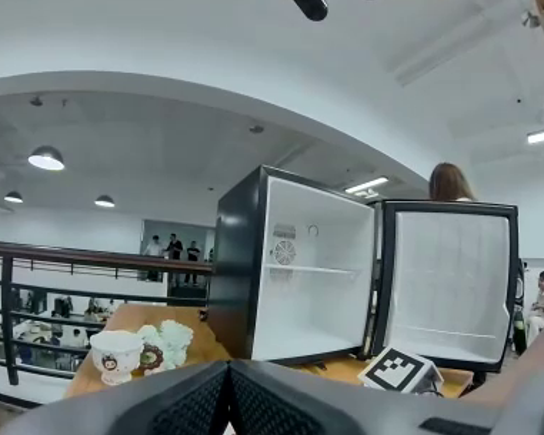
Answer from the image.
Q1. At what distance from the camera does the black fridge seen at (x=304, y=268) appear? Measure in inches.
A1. It's roughly 21.9 in from the lens.

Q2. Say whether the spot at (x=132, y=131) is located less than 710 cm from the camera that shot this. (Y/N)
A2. Y

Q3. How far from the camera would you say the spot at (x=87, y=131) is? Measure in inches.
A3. About 107.2 in.

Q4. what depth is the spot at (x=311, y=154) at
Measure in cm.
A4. I'd estimate 399.7 cm.

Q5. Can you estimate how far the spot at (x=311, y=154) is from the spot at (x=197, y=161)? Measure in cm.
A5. Around 215.1 cm, point to point.

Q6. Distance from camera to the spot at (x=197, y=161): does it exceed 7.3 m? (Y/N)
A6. N

